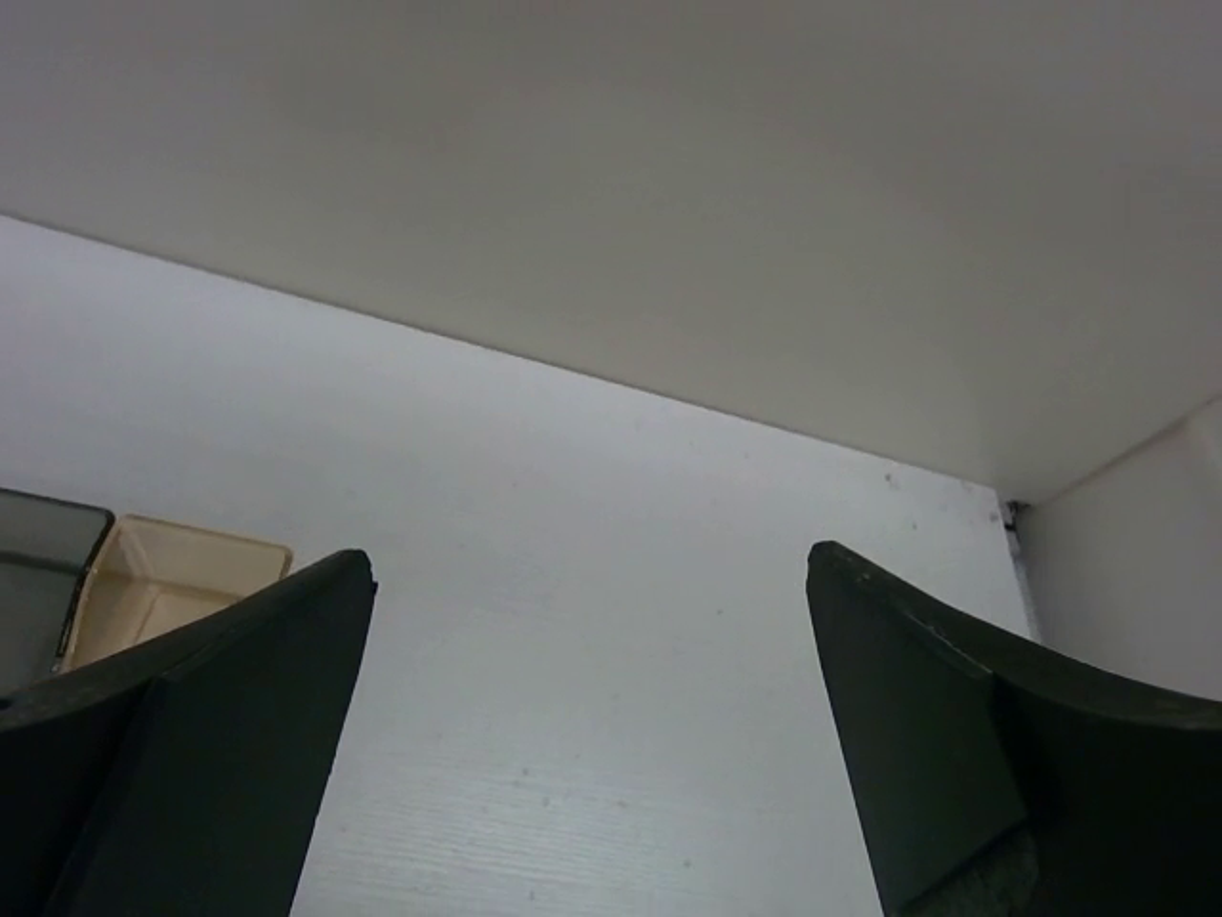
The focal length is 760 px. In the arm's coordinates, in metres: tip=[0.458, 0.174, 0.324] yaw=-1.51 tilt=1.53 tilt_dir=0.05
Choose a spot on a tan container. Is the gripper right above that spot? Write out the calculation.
Tan container: pixel (159, 577)
Where the gripper would land: (419, 847)
Error right in the image ~ -0.155 m
Error up in the image ~ 0.118 m
Image right, in the arm's axes = (cos(yaw), sin(yaw)) = (cos(-1.51), sin(-1.51)) = (0.061, -0.998)
Image up, in the arm's axes = (-sin(yaw), cos(yaw)) = (0.998, 0.061)
Move = error right * image right + error up * image up = -0.155 * (0.061, -0.998) + 0.118 * (0.998, 0.061) = (0.108, 0.162) m
New position = tip + move = (0.458, 0.174) + (0.108, 0.162) = (0.566, 0.336) m
Distance to move = sqrt(0.108**2 + 0.162**2) = 0.195 m
Lined up (within 0.02 m)? 0.195 >= 0.02, so no
